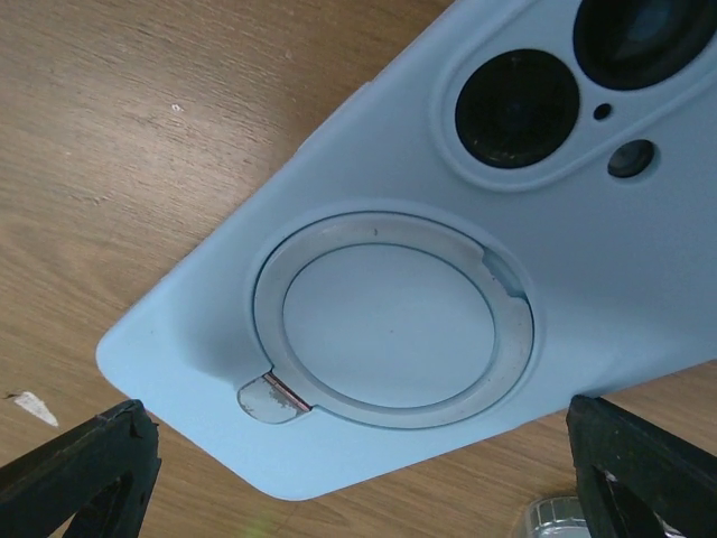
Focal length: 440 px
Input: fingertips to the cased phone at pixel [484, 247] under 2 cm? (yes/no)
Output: no
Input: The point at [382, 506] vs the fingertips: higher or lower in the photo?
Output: lower
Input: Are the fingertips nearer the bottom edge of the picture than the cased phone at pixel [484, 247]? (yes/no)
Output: yes
